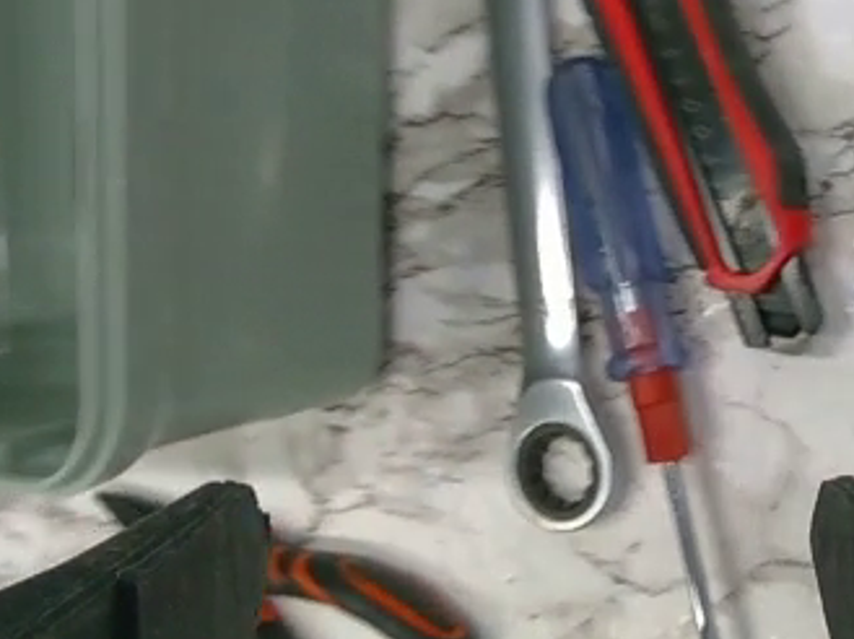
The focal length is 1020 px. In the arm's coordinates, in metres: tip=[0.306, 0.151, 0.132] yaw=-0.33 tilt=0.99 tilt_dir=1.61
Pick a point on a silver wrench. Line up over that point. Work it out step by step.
Silver wrench: at (533, 237)
Where the gripper would land: (784, 459)
Gap right in the picture ≈ -0.063 m
Gap up in the picture ≈ 0.059 m
Picture right, in the arm's axes = (cos(yaw), sin(yaw)) = (cos(-0.33), sin(-0.33)) = (0.946, -0.324)
Picture up, in the arm's axes = (-sin(yaw), cos(yaw)) = (0.324, 0.946)
Move = gap right × picture right + gap up × picture up = -0.063 × (0.946, -0.324) + 0.059 × (0.324, 0.946) = (-0.040, 0.076) m
New position = tip + move = (0.306, 0.151) + (-0.040, 0.076) = (0.266, 0.227) m
Distance to move = √((-0.040)² + 0.076²) = 0.086 m
Already lined up (within 0.02 m)? 0.086 ≥ 0.02, so no
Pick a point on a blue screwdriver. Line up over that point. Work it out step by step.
Blue screwdriver: at (608, 237)
Where the gripper would land: (784, 459)
Gap right in the picture ≈ -0.039 m
Gap up in the picture ≈ 0.056 m
Picture right, in the arm's axes = (cos(yaw), sin(yaw)) = (cos(-0.33), sin(-0.33)) = (0.946, -0.324)
Picture up, in the arm's axes = (-sin(yaw), cos(yaw)) = (0.324, 0.946)
Move = gap right × picture right + gap up × picture up = -0.039 × (0.946, -0.324) + 0.056 × (0.324, 0.946) = (-0.019, 0.066) m
New position = tip + move = (0.306, 0.151) + (-0.019, 0.066) = (0.287, 0.217) m
Distance to move = √((-0.019)² + 0.066²) = 0.069 m
Already lined up (within 0.02 m)? 0.069 ≥ 0.02, so no
